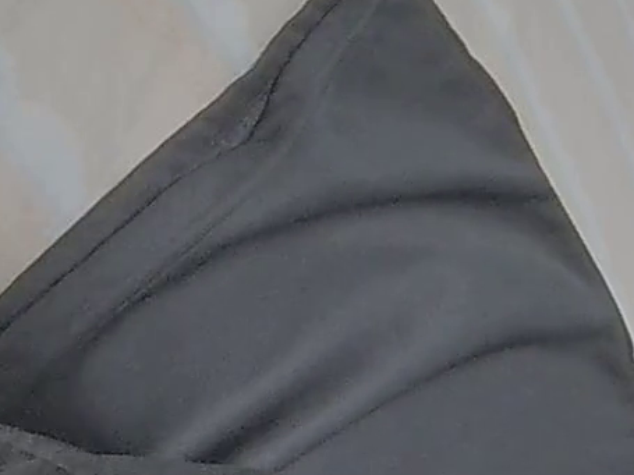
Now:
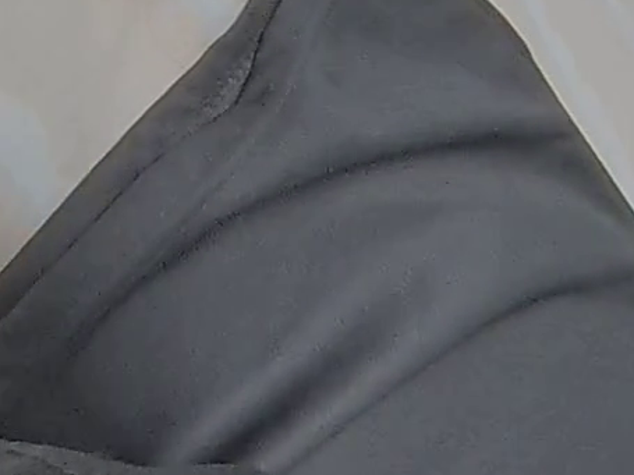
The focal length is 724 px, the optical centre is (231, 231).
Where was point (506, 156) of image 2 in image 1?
[488, 211]
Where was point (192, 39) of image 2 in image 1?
[214, 77]
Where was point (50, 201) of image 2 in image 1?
[75, 211]
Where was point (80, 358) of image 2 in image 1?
[89, 356]
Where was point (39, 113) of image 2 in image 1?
[72, 130]
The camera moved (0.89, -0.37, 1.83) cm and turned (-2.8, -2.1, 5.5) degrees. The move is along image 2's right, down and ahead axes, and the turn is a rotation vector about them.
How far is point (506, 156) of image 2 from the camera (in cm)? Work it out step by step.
In image 1: (488, 211)
Lens distortion: too large to triangulate
Depth ≈ 27.0 cm
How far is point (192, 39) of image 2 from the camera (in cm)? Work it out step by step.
In image 1: (214, 77)
Lens distortion: small
Corrected for the turn = (214, 77) rotated by (2.8, 2.1, -5.5) degrees = (224, 41)
Parallax in x = 224 − 192 = 32 px
Pixels from centre = 224 − 231 = -7 px
Depth = (focal length × move right − pixels from centre × move ahead) ÷ parallax = (724 × 0.89 − (-7) × 1.83) ÷ 32 = (644.36 − (-12.81)) ÷ 32 = 657.17 ÷ 32 = 20.5 cm
